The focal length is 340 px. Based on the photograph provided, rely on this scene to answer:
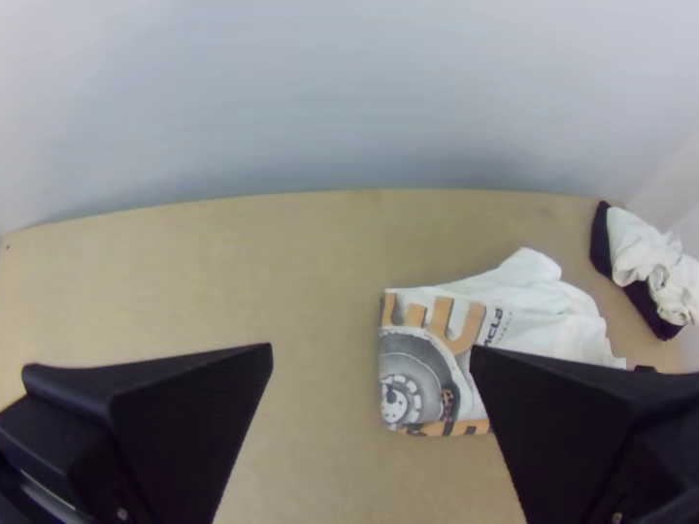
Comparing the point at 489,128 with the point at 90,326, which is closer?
the point at 90,326

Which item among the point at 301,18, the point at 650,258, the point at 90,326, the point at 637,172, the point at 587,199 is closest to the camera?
the point at 301,18

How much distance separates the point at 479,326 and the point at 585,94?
0.407 metres

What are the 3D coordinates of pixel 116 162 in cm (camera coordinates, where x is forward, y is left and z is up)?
(32.3, 28.4, 12.1)

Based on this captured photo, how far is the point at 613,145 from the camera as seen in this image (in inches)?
19.63

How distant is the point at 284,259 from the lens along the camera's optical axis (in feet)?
1.239

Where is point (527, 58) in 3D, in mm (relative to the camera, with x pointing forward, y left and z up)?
(315, -215, 255)

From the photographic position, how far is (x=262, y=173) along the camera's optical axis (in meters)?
0.415

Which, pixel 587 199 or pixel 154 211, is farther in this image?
pixel 587 199

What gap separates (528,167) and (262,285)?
0.491 m

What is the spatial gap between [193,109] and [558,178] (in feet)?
2.142

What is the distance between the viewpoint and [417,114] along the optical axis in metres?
0.385

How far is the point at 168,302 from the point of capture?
1.087 ft

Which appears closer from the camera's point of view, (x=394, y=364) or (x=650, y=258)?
(x=394, y=364)

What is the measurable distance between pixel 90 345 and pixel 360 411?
31.4 cm

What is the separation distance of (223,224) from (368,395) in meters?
0.257

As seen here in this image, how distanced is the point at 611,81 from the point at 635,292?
35.8cm

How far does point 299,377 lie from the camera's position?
12.60 inches

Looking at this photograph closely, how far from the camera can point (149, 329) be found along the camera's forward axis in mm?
314

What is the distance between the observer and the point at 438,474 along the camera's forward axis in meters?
0.290

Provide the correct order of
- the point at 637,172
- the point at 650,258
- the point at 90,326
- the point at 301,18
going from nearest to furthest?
the point at 301,18
the point at 90,326
the point at 650,258
the point at 637,172

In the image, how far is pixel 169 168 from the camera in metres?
0.361

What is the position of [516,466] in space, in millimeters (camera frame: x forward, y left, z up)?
(69, -44, -55)
